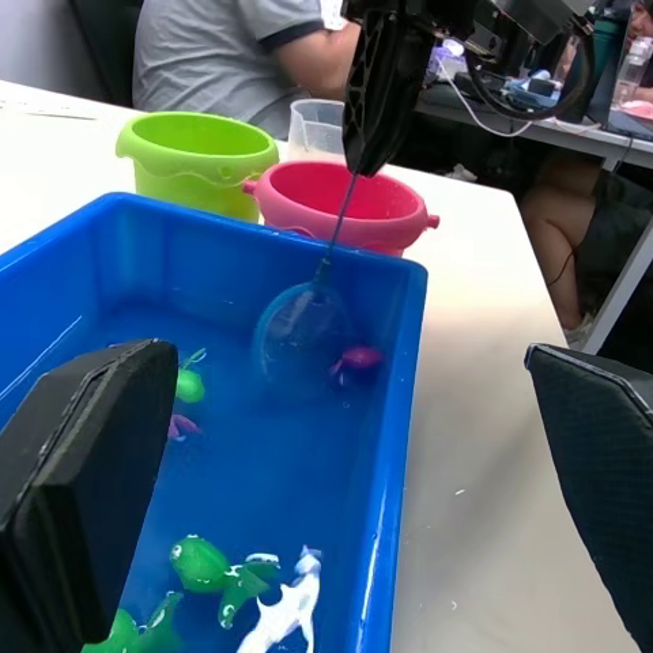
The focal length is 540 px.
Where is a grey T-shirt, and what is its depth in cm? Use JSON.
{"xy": [204, 60], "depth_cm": 86.2}
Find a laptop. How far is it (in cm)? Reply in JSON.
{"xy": [616, 121], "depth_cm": 113.9}
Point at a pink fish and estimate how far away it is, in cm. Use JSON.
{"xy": [181, 425], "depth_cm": 25.3}
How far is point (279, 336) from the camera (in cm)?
29.1
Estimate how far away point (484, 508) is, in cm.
26.0
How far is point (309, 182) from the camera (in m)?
0.331
